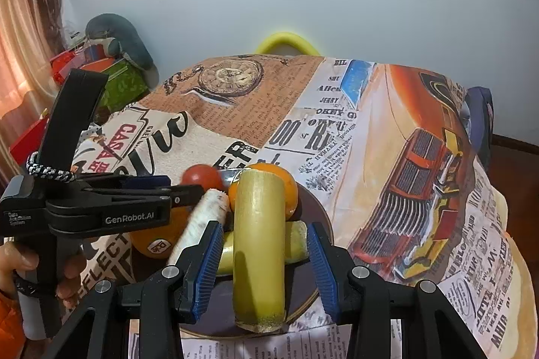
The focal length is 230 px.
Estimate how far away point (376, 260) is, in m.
0.178
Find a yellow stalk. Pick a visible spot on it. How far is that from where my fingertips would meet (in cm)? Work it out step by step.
Where the fingertips would meet: pixel (265, 235), depth ≈ 12.9 cm
Yellow stalk: pixel (258, 250), depth ≈ 14.8 cm
Ahead = object depth − fingertip depth = 14.8 − 12.9 = 1.9 cm
Right of the fingertips ≈ -0.4 cm
Down from the fingertips ≈ 1.5 cm
Distance = √(ahead² + right² + down²) = √(1.9² + (-0.4)² + 1.5²) = 2.5 cm
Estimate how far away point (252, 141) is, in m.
0.335
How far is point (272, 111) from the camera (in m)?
0.370
